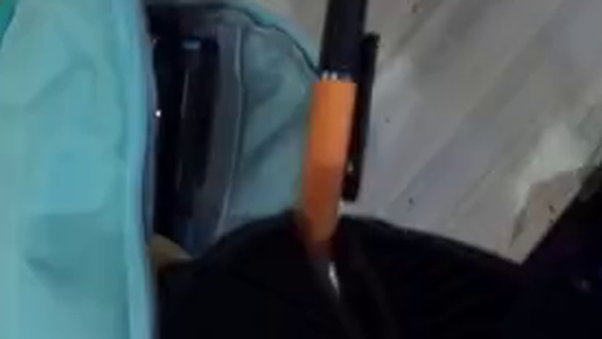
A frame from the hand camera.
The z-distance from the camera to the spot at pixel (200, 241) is thirty-one centimetres.
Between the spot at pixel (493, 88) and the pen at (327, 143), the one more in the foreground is the pen at (327, 143).
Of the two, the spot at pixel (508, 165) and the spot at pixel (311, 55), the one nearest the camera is the spot at pixel (311, 55).
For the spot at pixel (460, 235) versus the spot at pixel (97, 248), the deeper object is the spot at pixel (460, 235).
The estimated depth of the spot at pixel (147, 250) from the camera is twenty-six centimetres.
